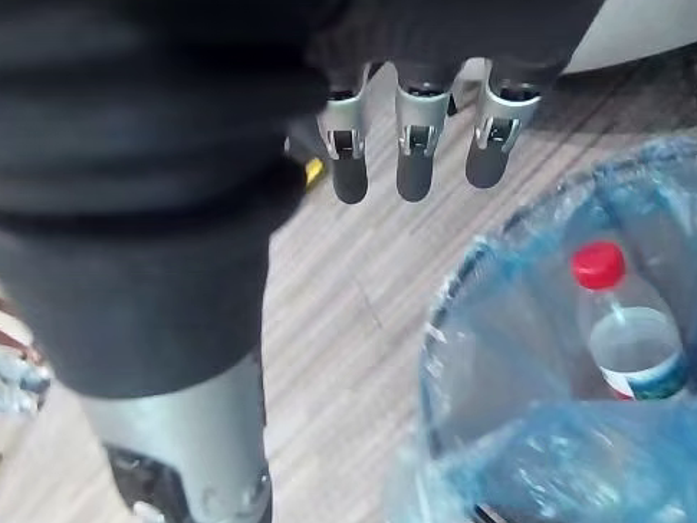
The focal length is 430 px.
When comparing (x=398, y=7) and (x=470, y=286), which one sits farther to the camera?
(x=470, y=286)

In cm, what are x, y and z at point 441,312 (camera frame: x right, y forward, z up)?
(6.2, 28.3, -3.4)

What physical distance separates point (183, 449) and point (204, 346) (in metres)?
0.019

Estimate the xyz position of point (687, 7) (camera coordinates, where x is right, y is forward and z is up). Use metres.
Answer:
(0.285, 0.362, 0.213)

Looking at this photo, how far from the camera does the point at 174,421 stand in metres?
0.066

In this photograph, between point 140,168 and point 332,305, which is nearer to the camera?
point 140,168

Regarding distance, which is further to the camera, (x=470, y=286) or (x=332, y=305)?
(x=332, y=305)

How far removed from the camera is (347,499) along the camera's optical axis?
59.2cm

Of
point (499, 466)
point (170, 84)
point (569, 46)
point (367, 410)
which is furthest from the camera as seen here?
point (367, 410)

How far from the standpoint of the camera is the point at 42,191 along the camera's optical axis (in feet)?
0.156

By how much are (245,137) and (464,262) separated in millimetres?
255

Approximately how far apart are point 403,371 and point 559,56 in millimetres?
635

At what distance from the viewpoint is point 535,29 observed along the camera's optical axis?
62 millimetres

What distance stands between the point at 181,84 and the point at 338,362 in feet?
2.646

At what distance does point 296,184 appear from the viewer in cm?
6.2

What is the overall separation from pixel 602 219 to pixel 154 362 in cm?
27.5

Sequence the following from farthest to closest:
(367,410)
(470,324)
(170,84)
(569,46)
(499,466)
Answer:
(367,410) > (470,324) > (499,466) > (569,46) > (170,84)

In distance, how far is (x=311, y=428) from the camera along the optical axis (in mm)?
748

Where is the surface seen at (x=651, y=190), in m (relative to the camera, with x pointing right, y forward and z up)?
(0.169, 0.237, 0.040)

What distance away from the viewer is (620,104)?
0.689m

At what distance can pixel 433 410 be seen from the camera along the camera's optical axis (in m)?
0.251

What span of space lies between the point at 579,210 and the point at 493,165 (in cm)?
14.1

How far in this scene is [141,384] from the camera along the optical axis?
6.2cm
